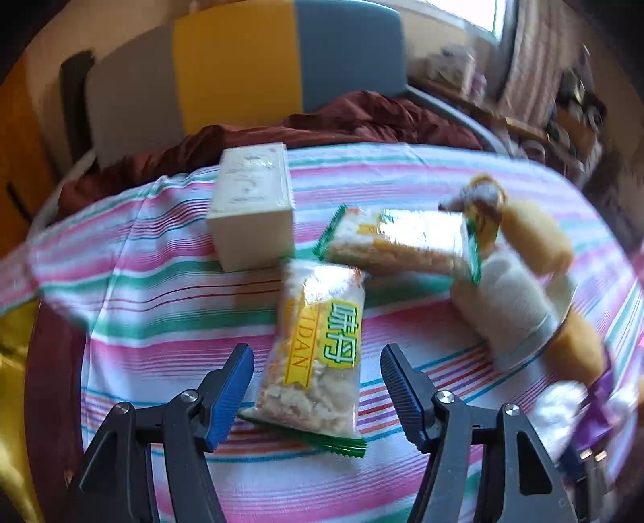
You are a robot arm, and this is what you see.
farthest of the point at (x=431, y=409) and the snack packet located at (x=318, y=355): The snack packet located at (x=318, y=355).
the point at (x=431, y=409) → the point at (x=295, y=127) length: 477 millimetres.
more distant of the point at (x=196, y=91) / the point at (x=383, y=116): The point at (x=196, y=91).
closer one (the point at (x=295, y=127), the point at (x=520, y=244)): The point at (x=520, y=244).
